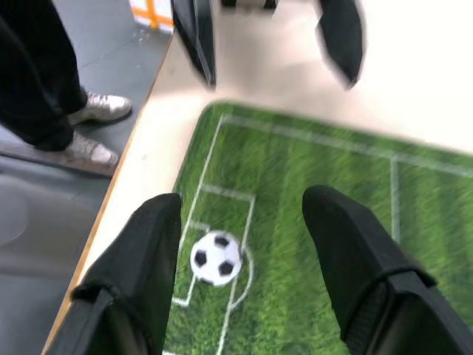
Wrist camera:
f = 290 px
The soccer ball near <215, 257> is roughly 0.9 inches across.
